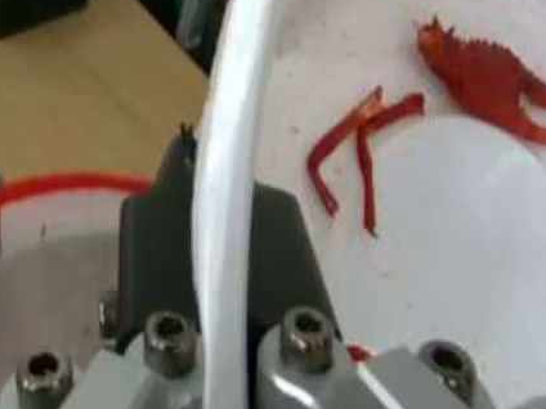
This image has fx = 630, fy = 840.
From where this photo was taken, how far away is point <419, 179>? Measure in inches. 7.9 in.
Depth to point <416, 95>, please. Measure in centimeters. 20.1 cm.
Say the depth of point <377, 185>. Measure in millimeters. 193 mm.
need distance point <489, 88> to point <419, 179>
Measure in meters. 0.034 m.
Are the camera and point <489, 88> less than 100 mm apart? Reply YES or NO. NO.
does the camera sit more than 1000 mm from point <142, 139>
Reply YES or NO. NO.
